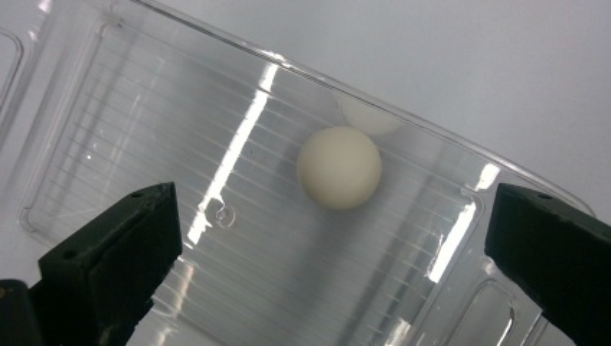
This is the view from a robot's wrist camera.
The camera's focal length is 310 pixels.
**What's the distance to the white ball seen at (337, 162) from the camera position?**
13.7 cm.

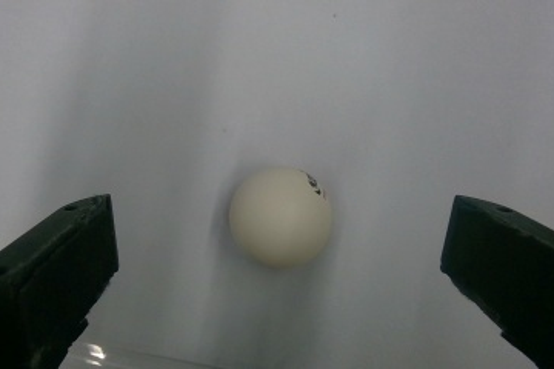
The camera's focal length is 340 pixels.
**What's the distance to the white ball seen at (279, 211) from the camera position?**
11.9 cm.

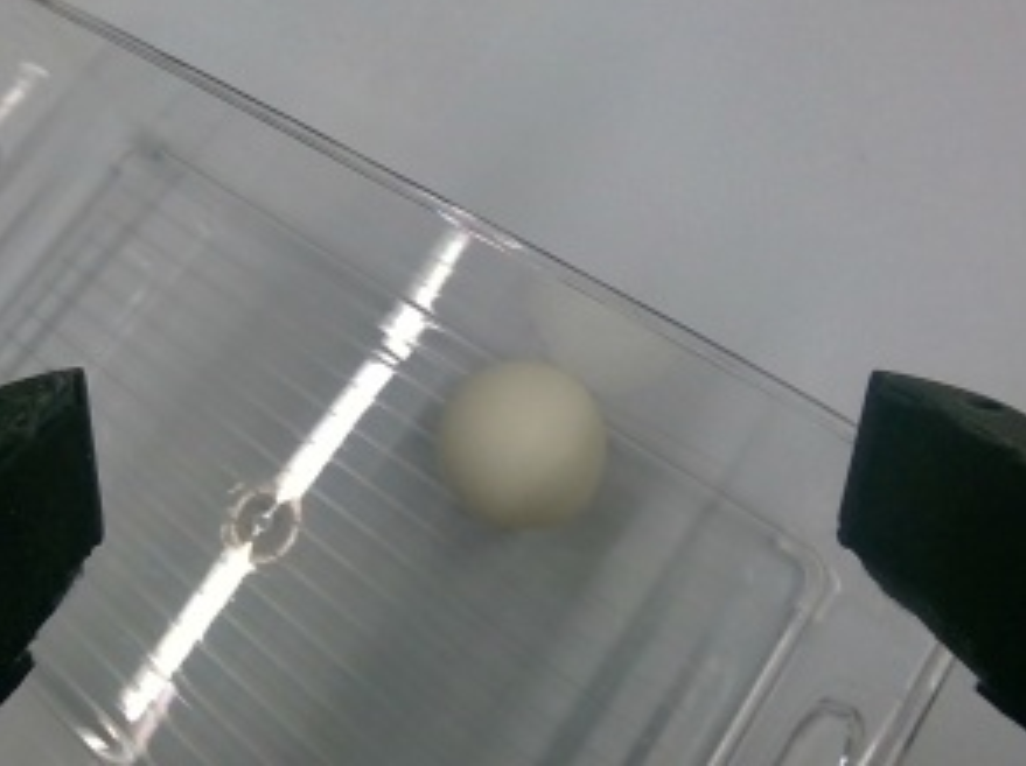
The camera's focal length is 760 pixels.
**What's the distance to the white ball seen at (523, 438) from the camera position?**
17.2 cm.

